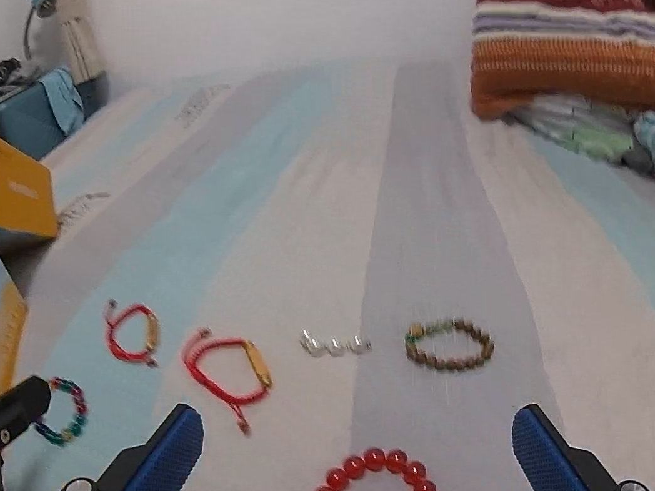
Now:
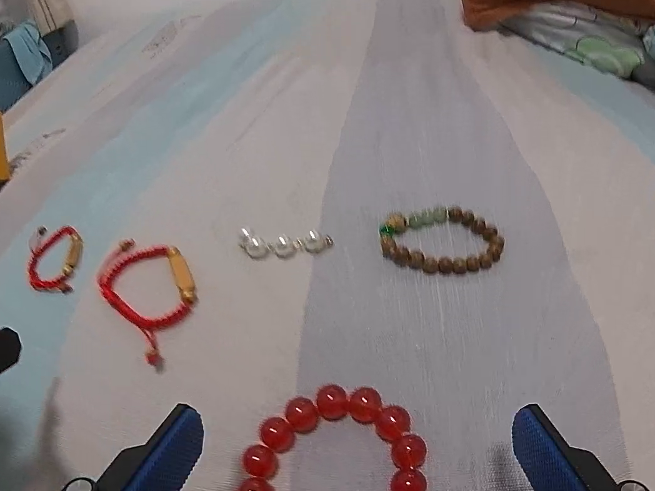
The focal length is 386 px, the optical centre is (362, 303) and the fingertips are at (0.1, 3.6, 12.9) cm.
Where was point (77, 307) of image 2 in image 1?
[164, 378]
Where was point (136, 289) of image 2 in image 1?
[219, 371]
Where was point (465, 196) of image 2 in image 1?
[468, 308]
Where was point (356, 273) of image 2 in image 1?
[388, 369]
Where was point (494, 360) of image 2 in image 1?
[483, 432]
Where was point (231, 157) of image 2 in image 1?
[283, 259]
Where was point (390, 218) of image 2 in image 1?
[412, 327]
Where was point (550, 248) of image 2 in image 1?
[529, 348]
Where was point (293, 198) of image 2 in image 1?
[339, 304]
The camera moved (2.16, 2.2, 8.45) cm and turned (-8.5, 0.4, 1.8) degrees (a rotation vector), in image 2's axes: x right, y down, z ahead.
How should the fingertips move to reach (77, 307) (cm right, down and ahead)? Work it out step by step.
In image 1: (164, 378)
Lens distortion: too large to triangulate
Depth: about 19.3 cm
Right of the camera: about -17.8 cm
Down from the camera: about 0.2 cm
Offset = (right, down, depth) - fingertips = (-17.8, 0.2, 19.3) - (0.1, 3.6, 12.9) = (-17.9, -3.4, 6.4) cm
Between the fingers? no
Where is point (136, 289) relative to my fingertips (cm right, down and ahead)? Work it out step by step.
In image 1: (219, 371)
Lens distortion: too large to triangulate
Depth: about 19.8 cm
Right of the camera: about -13.2 cm
Down from the camera: about -0.8 cm
Offset = (right, down, depth) - fingertips = (-13.2, -0.8, 19.8) - (0.1, 3.6, 12.9) = (-13.3, -4.4, 6.9) cm
Between the fingers? no
